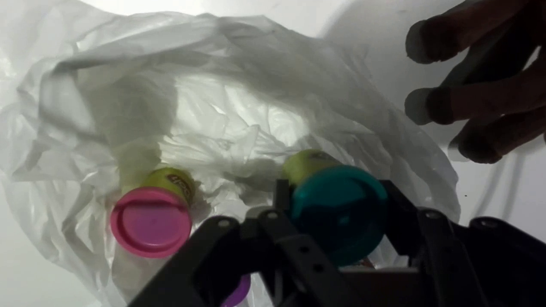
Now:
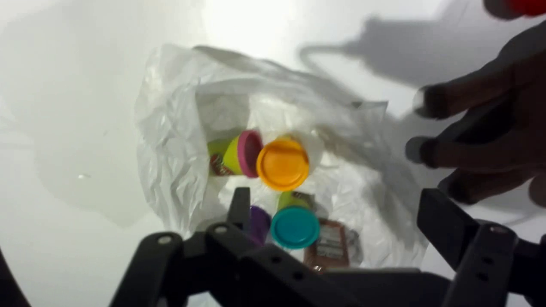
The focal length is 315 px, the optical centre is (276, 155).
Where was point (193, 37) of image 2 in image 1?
out of view
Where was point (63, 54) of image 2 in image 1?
out of view
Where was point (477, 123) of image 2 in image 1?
[488, 59]
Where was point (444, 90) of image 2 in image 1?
[452, 16]
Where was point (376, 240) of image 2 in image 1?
hidden
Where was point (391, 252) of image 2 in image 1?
hidden
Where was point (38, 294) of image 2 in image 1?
out of view
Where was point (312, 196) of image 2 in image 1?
hidden
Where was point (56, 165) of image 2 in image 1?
out of view
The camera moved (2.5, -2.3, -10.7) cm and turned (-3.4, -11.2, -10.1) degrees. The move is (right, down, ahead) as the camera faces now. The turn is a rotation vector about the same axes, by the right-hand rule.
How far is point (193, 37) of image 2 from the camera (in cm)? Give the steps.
Match in image 1: out of view, so can't triangulate
Depth ≈ 32.5 cm
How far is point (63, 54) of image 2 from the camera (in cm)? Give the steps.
Match in image 1: out of view, so can't triangulate
Depth ≈ 35.1 cm
